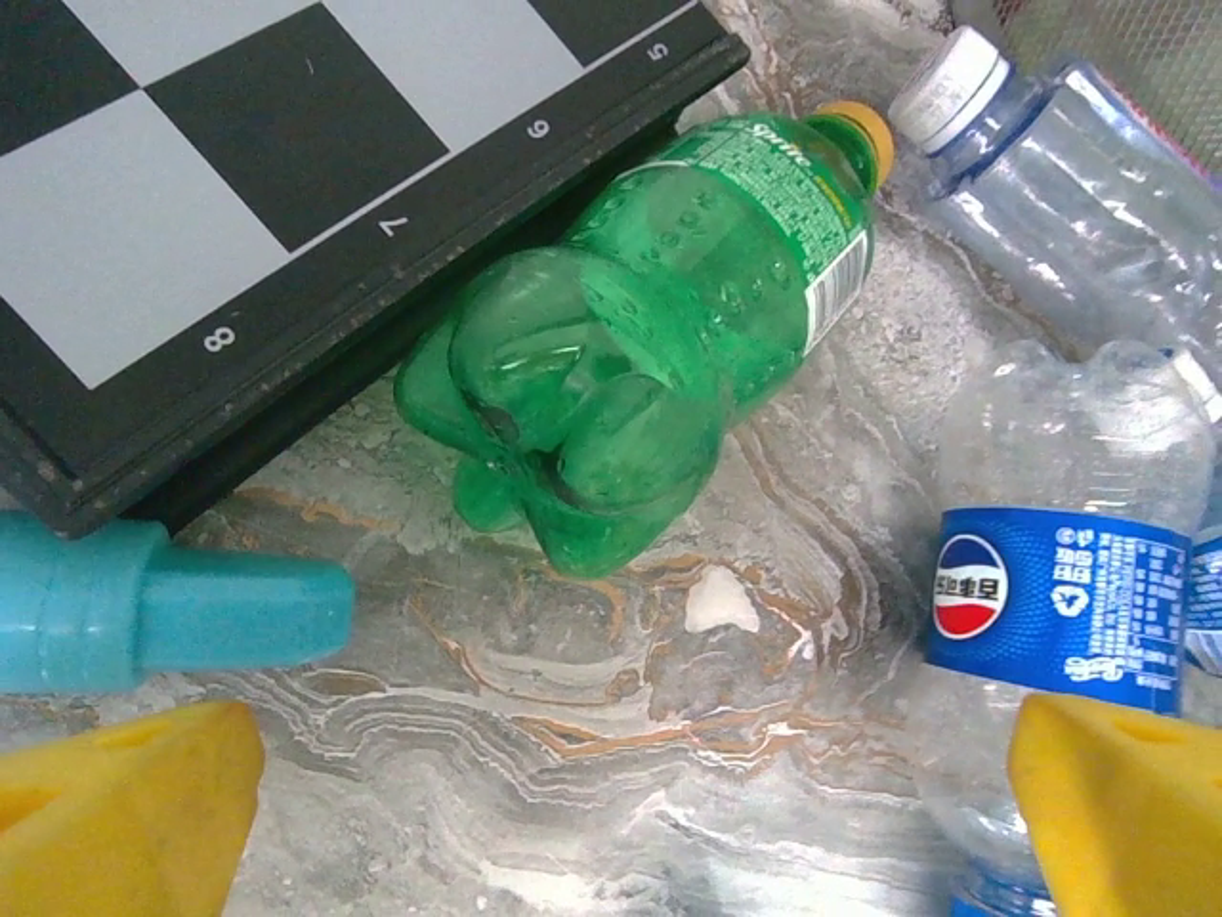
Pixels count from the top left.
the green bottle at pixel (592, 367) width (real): 2 inches.
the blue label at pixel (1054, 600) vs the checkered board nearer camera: The checkered board.
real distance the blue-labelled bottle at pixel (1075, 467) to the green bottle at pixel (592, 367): 5 inches.
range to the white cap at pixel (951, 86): 8 inches.
